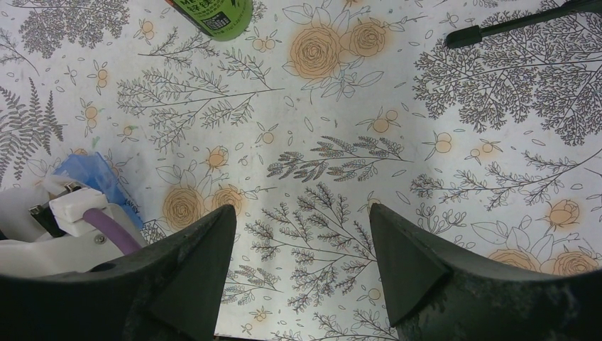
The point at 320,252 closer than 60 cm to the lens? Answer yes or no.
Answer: Yes
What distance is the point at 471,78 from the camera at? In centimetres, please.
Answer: Around 22.1 cm
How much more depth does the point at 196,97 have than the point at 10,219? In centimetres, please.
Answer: Around 10.4 cm
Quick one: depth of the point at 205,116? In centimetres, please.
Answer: Around 26.1 cm
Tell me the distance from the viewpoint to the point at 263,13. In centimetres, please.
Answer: Around 24.9 cm
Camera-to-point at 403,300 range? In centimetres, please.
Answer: Around 10.2 cm
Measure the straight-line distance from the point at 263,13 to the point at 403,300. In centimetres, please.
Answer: Around 23.7 cm
